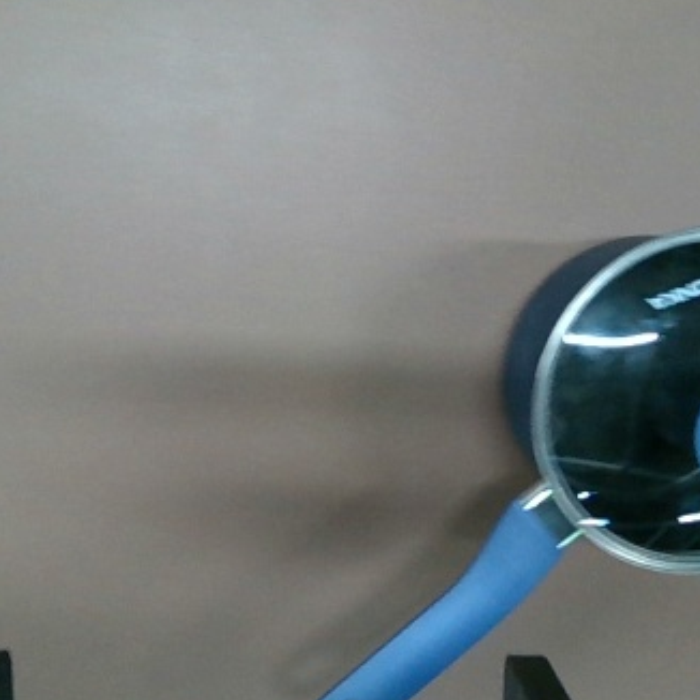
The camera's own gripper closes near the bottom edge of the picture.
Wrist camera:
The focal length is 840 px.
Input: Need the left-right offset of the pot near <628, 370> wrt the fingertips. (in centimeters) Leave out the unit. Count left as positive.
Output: -15.4
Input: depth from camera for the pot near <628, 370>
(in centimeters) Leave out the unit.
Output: 38.2
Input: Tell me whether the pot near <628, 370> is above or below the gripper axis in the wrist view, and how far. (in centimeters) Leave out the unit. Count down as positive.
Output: -3.6
